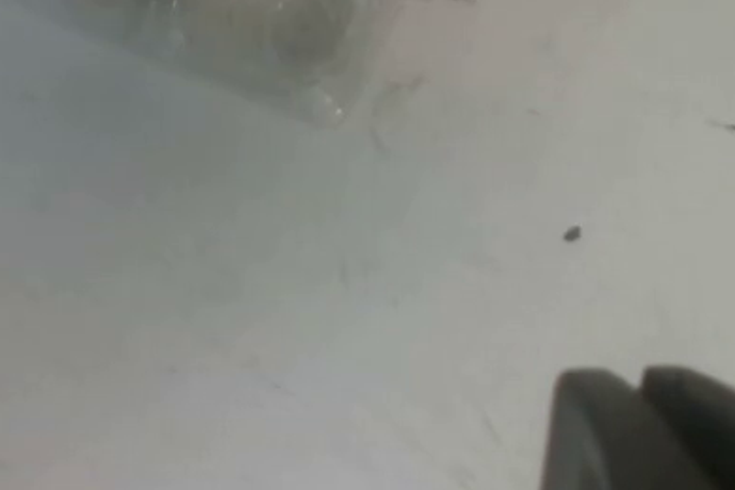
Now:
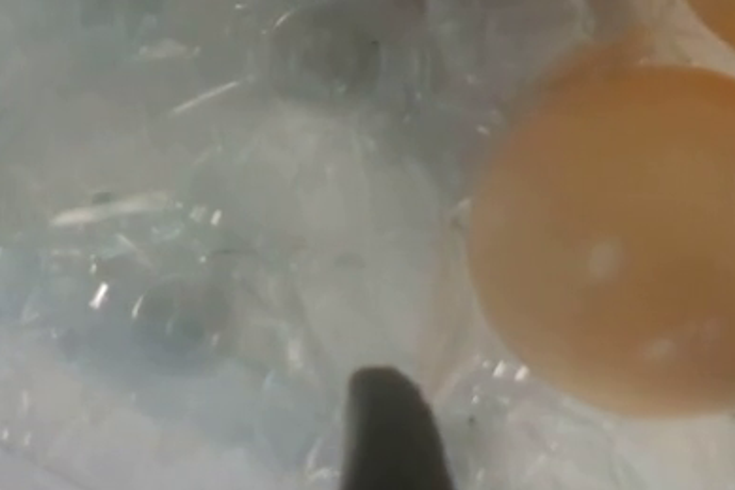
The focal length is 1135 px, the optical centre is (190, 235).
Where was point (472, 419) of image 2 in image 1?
out of view
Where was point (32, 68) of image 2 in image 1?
out of view
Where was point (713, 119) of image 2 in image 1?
out of view
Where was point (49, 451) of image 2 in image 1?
out of view
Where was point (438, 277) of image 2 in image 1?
out of view
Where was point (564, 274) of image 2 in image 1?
out of view
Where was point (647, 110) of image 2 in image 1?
out of view
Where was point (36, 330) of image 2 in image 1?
out of view
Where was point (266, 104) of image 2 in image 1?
out of view
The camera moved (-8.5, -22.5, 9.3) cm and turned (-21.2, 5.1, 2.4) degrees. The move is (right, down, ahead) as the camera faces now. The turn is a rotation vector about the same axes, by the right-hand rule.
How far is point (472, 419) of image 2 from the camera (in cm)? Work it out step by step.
In image 1: out of view, so can't triangulate
Depth: about 18.7 cm
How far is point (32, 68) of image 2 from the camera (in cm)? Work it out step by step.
In image 1: out of view, so can't triangulate
Depth: about 18.5 cm
